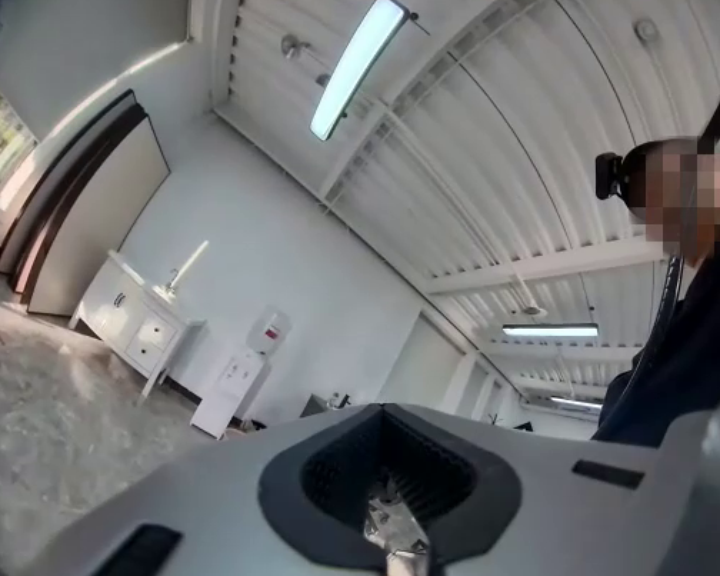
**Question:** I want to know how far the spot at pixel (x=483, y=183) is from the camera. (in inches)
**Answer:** It's about 63.8 in away.

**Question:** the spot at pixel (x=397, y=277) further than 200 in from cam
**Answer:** No

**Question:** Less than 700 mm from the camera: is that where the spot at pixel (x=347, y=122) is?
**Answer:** No

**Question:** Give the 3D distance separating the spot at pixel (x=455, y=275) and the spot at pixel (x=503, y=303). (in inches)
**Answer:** The distance is about 34.2 in.

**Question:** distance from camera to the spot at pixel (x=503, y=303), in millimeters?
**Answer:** Its depth is about 2752 mm.

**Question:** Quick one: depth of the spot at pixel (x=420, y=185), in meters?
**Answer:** Its depth is about 2.022 m.

